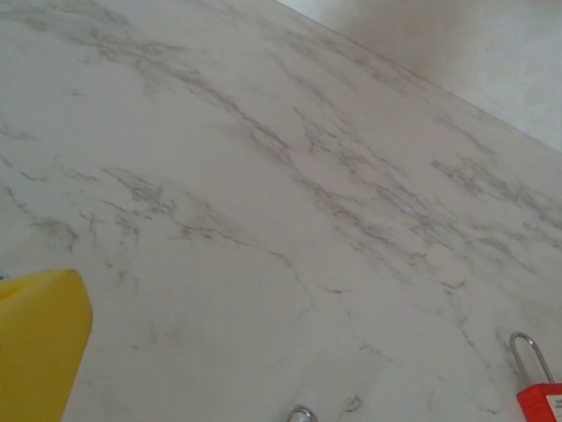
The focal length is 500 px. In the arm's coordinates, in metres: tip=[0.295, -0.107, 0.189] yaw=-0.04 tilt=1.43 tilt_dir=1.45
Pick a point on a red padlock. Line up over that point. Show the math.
Red padlock: at (553, 417)
Spot straight below the gripper: below the picture
Error right in the picture ≈ 0.252 m
Error up in the picture ≈ 0.086 m
Picture right, in the arm's axes = (cos(yaw), sin(yaw)) = (cos(-0.04), sin(-0.04)) = (0.999, -0.040)
Picture up, in the arm's axes = (-sin(yaw), cos(yaw)) = (0.040, 0.999)
Move = error right × picture right + error up × picture up = 0.252 × (0.999, -0.040) + 0.086 × (0.040, 0.999) = (0.255, 0.076) m
Target = tip + move = (0.295, -0.107) + (0.255, 0.076) = (0.550, -0.031) m
Length of the move = √(0.255² + 0.076²) = 0.266 m
Lined up to begin with (within 0.02 m)? 0.266 ≥ 0.02, so no
